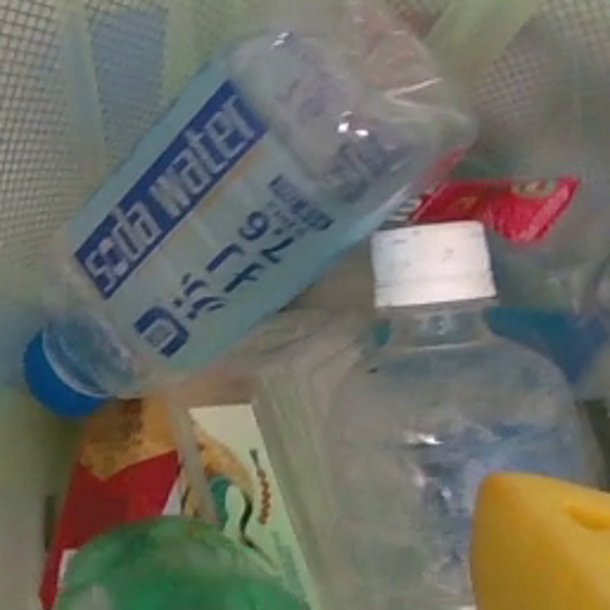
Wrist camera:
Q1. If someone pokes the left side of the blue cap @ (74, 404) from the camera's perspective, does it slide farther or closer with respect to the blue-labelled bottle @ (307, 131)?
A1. closer

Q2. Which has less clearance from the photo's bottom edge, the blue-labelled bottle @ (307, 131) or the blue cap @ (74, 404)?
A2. the blue cap

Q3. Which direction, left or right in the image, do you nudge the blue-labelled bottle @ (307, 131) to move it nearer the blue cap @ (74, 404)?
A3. left

